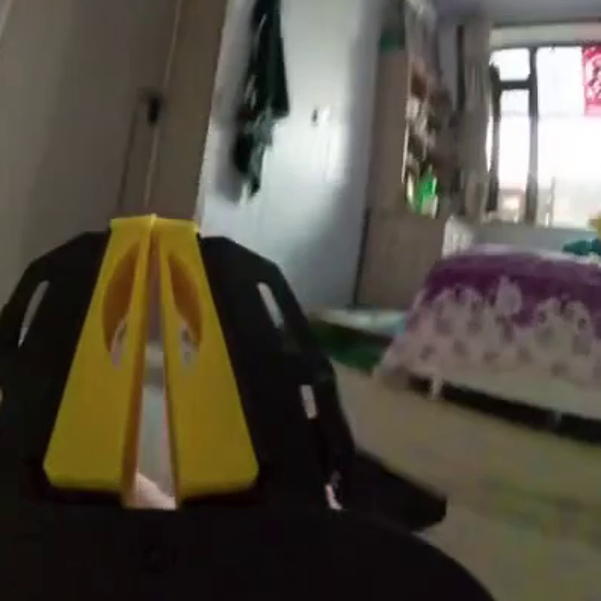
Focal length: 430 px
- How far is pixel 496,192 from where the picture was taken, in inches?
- That's 158.1 in.
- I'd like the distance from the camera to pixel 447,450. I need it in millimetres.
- 1437 mm.
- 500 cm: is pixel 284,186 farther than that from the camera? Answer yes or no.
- No
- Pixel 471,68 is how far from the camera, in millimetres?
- Approximately 3789 mm.
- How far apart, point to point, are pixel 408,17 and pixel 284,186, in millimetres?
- 2106 mm or so.
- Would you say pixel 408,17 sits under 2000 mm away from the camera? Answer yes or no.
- No
